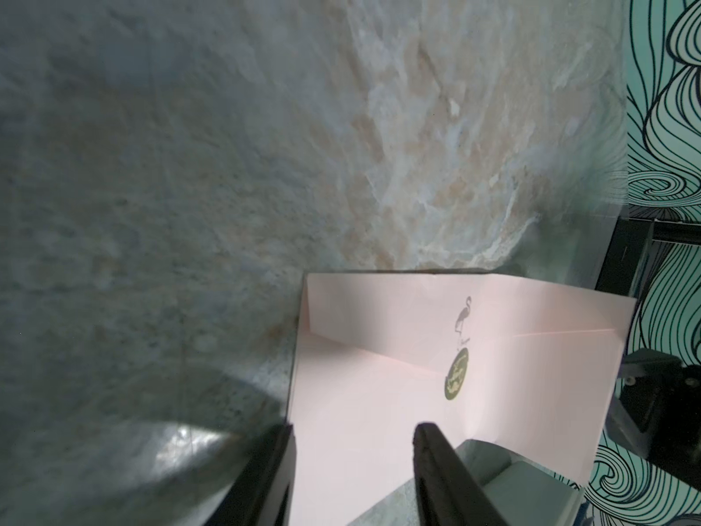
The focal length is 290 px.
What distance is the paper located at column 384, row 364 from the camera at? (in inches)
5in.
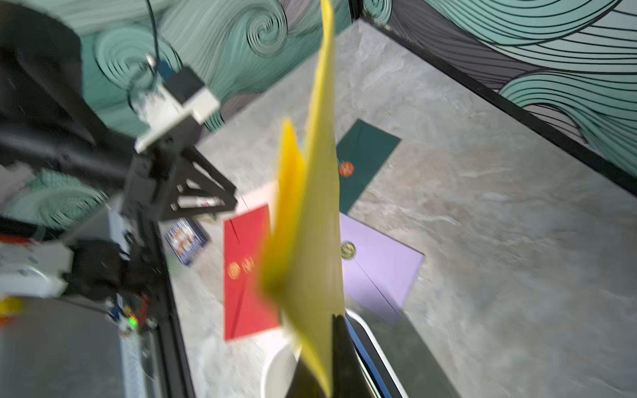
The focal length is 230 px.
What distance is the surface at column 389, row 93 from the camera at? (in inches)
19in.
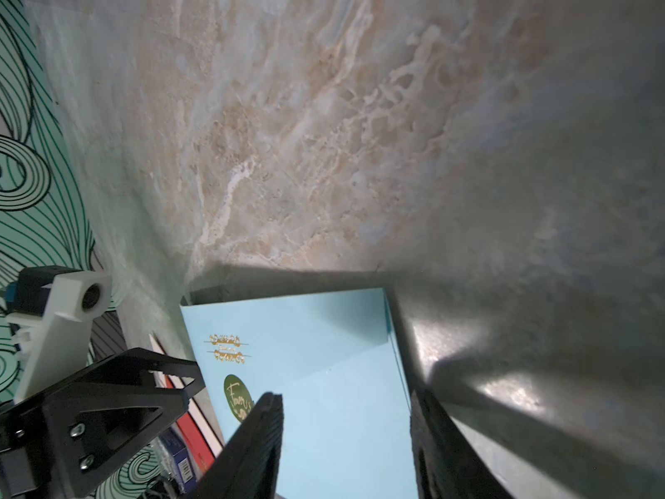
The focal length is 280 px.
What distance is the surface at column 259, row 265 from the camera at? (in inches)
6in.
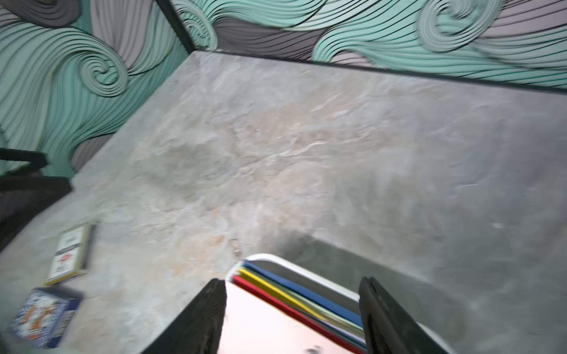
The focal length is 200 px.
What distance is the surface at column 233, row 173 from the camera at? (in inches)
15in.
